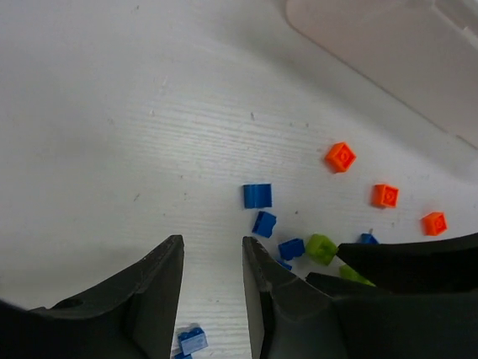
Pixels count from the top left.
the blue brick near (191, 340) aperture needed: 16 mm.
the green brick near (321, 249) physical width: 20 mm.
the small blue lego near (264, 223) depth value: 216 mm.
